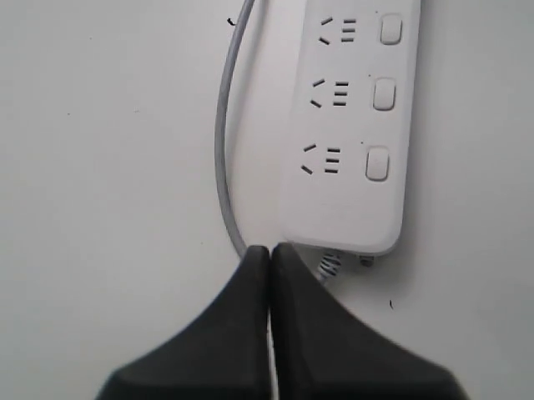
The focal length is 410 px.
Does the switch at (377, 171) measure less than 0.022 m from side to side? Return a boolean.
True
